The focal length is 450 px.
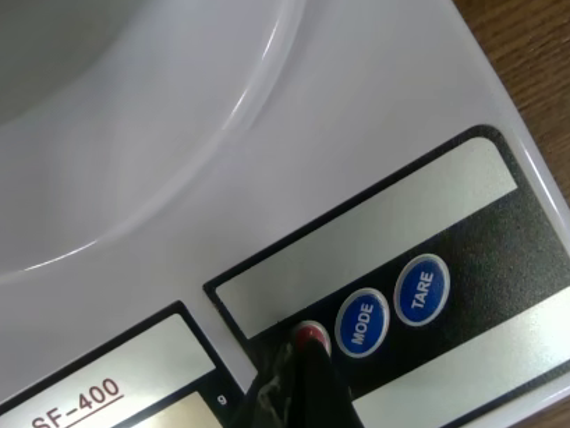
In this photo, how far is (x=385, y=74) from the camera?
8.9cm

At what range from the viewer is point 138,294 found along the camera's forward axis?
0.325 ft

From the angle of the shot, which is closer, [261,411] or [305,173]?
[261,411]

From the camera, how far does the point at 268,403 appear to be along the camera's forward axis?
0.066 m

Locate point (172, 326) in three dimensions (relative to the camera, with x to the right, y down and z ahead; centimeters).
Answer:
(-2.4, 2.4, 9.9)

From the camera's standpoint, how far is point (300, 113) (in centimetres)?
9.1

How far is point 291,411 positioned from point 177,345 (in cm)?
4.3

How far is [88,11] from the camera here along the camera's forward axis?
8.2cm

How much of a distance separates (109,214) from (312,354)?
0.154ft

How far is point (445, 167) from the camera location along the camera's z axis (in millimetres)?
89

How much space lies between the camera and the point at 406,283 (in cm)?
9.4

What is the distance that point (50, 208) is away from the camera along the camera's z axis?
8.8 centimetres

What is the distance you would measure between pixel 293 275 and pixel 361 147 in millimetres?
30

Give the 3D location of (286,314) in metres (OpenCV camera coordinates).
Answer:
(0.000, 0.021, 0.097)

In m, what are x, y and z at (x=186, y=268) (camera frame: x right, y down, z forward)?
(-0.021, 0.011, 0.097)

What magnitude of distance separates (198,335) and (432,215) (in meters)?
0.056

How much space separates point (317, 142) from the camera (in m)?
0.091

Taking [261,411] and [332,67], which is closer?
[261,411]

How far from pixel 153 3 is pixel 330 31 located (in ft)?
0.110

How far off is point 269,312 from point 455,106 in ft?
0.187

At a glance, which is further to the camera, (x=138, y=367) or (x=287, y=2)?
(x=138, y=367)
